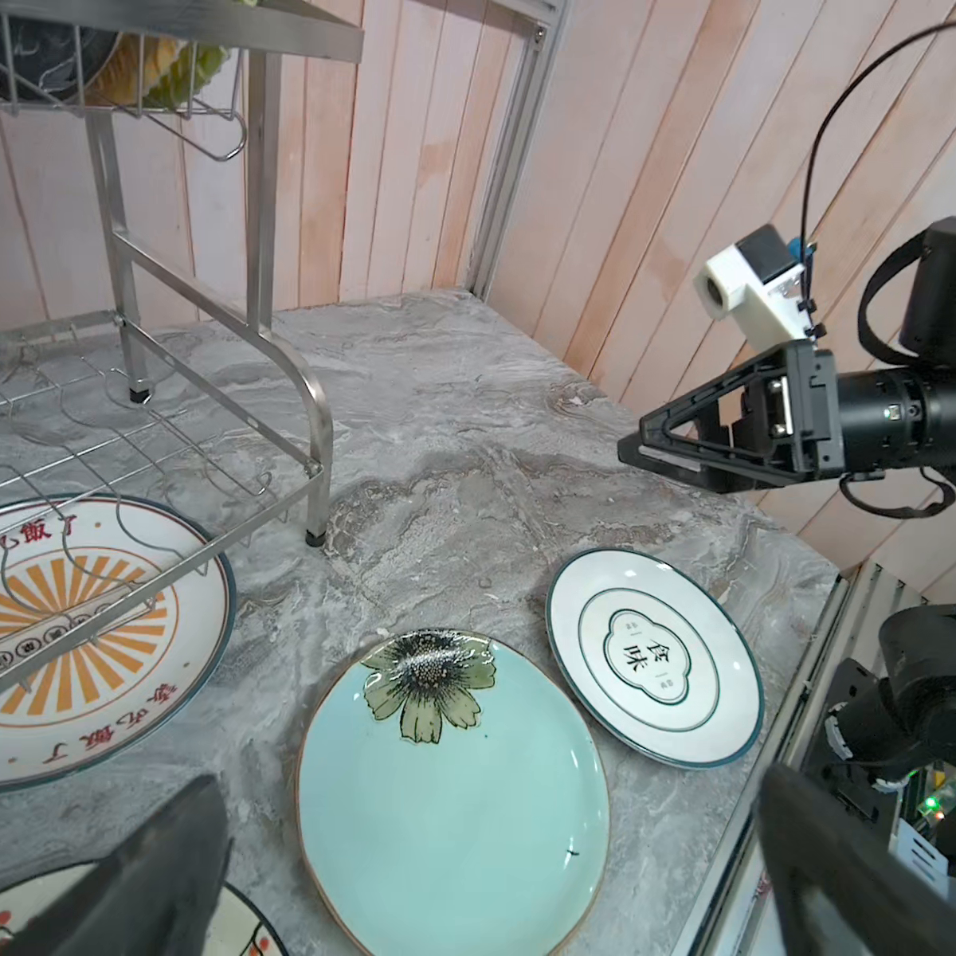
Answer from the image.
Operator: Relative to the TCP, is the white lettered plate at (x=652, y=652) off to the right? True or false?
Robot: true
Operator: How far in front of the end effector tip, along its axis, is the white lettered plate at (x=652, y=652)? (Unit: centimeters) Roughly is fine. Say it as you would aloud.
Robot: thirty centimetres
